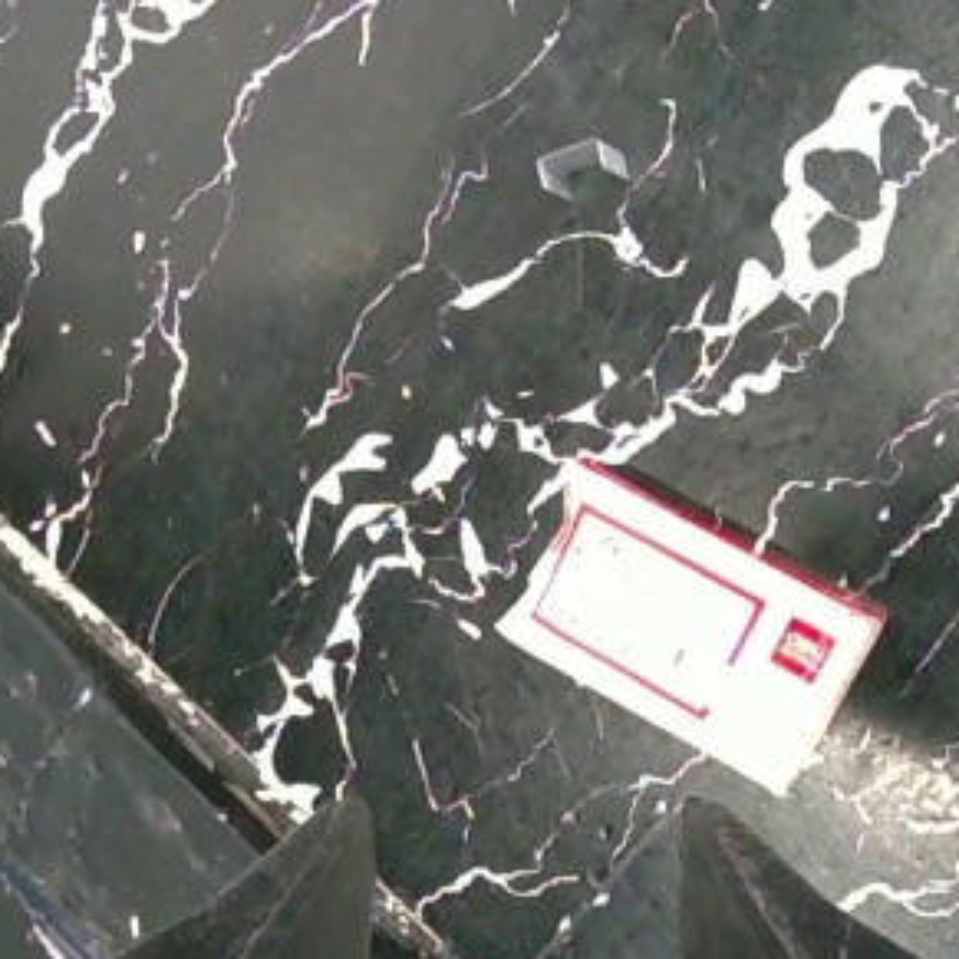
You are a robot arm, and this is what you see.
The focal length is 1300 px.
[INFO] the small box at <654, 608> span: 2.6 in
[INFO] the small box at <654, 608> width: 1.6 in
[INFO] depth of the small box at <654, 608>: 10.0 in
